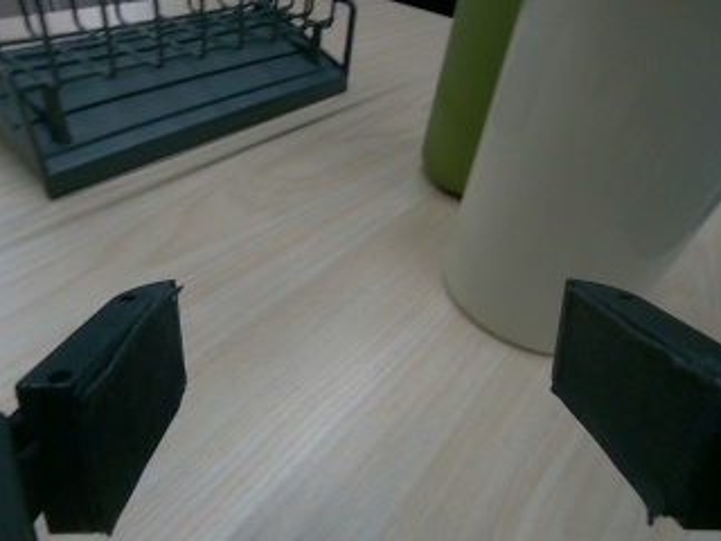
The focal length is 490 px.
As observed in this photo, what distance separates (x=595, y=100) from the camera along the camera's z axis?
13.8cm

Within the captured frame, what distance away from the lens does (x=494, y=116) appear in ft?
0.559

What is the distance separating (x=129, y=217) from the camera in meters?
0.221

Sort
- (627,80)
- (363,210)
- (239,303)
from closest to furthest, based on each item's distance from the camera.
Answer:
(627,80), (239,303), (363,210)

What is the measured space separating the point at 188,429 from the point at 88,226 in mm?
116

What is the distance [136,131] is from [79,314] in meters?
0.113

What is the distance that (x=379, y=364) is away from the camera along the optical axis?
180mm

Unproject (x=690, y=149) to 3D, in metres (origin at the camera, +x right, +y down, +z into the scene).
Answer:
(0.090, -0.033, 0.138)

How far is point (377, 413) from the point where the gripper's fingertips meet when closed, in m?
0.064

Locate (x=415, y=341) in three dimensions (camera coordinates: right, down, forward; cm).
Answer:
(2.1, 2.7, 19.1)

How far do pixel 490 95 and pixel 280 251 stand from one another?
0.402ft

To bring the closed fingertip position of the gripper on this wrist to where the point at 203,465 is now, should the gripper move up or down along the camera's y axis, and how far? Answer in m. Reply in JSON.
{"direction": "down", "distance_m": 0.050}

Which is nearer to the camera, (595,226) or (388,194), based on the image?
(595,226)

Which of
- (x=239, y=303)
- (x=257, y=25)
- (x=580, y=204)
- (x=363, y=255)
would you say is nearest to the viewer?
(x=580, y=204)

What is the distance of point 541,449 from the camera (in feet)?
0.538

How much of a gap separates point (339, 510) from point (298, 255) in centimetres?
11.2

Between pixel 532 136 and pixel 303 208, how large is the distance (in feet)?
0.407

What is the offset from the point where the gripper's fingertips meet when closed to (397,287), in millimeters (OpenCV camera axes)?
(13, 0, 99)

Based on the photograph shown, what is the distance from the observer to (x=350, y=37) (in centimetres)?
34.6

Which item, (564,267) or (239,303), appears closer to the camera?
(564,267)

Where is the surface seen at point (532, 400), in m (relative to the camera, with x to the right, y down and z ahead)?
(0.061, 0.046, 0.179)

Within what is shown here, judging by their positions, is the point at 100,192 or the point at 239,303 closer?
the point at 239,303

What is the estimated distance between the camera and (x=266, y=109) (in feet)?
1.004

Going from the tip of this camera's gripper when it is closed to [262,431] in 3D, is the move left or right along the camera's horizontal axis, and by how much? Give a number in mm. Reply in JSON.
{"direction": "left", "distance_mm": 34}

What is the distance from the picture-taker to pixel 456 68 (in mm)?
241

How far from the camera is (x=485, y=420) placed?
16.9 cm

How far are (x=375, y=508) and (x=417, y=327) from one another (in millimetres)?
75
